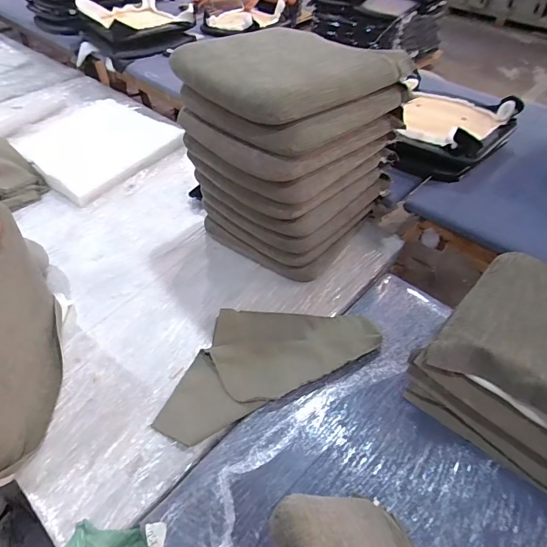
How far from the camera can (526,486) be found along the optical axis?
2.741 ft

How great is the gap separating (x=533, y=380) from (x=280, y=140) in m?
0.684

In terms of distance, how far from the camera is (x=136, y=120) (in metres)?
1.704

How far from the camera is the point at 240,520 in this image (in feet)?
2.488

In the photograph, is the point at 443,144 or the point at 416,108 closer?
the point at 443,144

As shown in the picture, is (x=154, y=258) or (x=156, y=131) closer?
(x=154, y=258)

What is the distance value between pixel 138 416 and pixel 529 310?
0.889m

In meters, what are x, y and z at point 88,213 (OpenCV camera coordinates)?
(-0.631, -0.205, 1.329)

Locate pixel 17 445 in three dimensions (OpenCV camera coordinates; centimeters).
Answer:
(-52.6, 35.2, 80.7)

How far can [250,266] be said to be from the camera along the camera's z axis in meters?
1.199

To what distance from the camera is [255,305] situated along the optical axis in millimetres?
1115

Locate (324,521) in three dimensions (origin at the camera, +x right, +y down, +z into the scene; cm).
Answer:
(6.5, 31.6, 51.7)

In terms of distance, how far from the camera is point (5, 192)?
1.325 metres

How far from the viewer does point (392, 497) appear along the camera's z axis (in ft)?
2.617

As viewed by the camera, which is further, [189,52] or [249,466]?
[189,52]

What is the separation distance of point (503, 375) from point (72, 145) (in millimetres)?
1646

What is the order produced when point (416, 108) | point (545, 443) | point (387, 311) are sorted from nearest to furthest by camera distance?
point (545, 443)
point (387, 311)
point (416, 108)

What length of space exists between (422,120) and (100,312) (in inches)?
49.17

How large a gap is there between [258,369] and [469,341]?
0.456 metres

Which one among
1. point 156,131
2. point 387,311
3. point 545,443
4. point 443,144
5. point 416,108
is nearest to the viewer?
point 545,443

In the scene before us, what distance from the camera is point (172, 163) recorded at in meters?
1.565

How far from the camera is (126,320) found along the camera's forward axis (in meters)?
1.073

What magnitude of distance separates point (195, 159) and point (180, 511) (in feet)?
2.740
